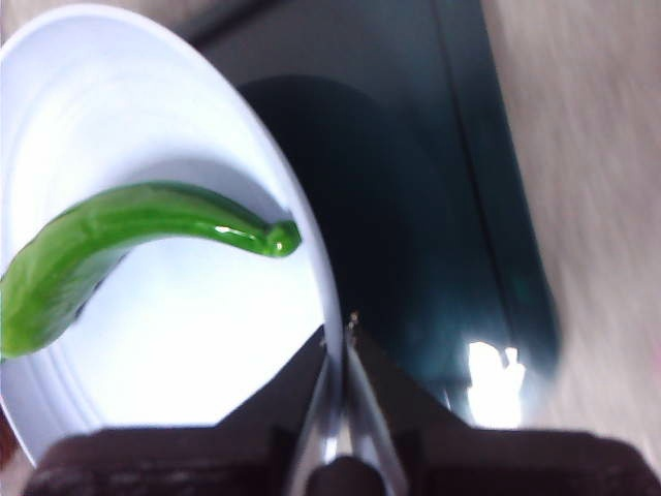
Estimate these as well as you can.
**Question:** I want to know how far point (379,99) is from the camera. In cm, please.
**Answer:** 16.2 centimeters from the camera.

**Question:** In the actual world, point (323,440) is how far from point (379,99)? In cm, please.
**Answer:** approx 11.1 centimeters

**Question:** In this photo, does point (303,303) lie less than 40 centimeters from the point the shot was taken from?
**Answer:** Yes.

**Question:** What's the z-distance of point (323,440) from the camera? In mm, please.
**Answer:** Depth: 110 millimeters.

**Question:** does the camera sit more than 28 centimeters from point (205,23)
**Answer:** No.

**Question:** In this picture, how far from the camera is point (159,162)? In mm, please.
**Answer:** Point (159,162) sits about 169 millimeters away.

